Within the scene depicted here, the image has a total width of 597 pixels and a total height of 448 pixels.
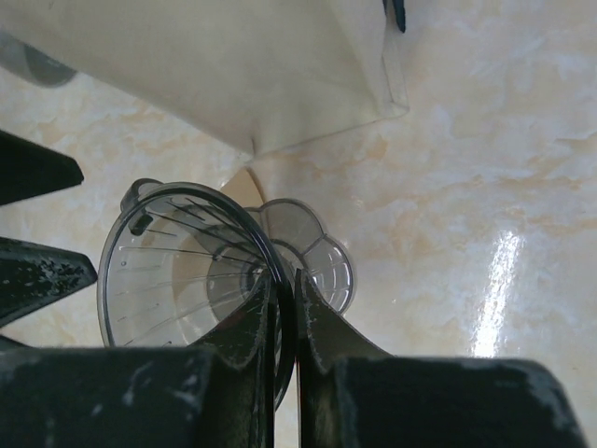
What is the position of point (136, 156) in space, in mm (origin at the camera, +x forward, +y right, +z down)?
(360, -160, -70)

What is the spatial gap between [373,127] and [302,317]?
23.2cm

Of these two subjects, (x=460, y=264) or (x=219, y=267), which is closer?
(x=219, y=267)

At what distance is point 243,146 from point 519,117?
0.21m

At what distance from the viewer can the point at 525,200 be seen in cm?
26.2

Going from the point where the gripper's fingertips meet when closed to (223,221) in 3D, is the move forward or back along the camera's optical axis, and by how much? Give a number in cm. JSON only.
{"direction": "forward", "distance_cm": 1.8}

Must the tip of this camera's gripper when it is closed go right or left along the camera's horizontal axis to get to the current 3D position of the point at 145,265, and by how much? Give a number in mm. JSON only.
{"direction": "left", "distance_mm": 71}

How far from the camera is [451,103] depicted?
274 millimetres

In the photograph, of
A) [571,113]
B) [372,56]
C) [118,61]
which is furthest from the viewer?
[571,113]

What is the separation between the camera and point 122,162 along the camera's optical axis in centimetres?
36.6

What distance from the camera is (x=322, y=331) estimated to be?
8.4 cm

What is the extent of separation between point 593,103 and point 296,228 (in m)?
0.23

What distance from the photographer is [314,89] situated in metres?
0.27

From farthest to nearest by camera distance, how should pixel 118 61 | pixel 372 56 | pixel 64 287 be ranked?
1. pixel 372 56
2. pixel 118 61
3. pixel 64 287

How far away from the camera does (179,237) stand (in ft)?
0.60

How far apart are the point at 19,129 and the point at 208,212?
383mm

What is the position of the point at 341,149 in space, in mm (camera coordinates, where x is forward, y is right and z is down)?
(300, 36, -63)

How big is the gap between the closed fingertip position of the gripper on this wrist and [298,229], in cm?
5.2

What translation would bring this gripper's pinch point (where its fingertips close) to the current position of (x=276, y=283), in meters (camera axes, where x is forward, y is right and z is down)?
(-0.026, -0.004, -0.001)

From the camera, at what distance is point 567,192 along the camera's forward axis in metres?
0.25

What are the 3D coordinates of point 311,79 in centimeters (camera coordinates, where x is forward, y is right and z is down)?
(25.8, 0.9, -10.4)

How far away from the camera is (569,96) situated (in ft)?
0.83

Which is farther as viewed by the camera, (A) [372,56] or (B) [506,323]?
(B) [506,323]

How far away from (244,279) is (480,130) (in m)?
0.20

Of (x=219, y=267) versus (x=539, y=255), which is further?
(x=539, y=255)

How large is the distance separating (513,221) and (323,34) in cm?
19.0

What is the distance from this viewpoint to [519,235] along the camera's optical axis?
26.4 centimetres
